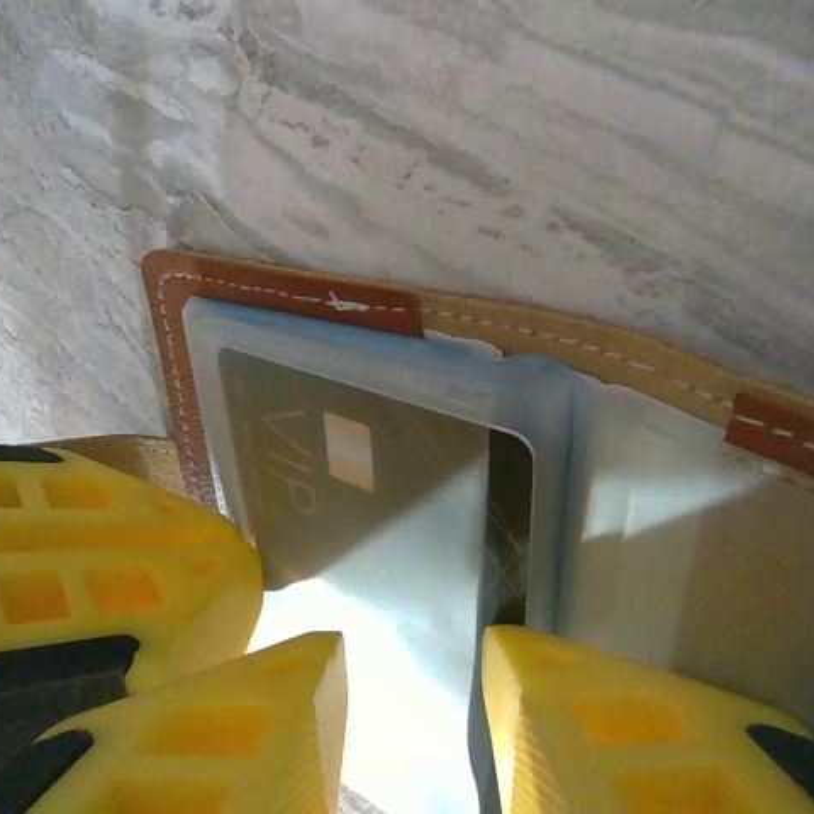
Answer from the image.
For a straight-on approach to the card holder at (762, 555), shift the end effector 38 millimetres to the right and 26 millimetres up.
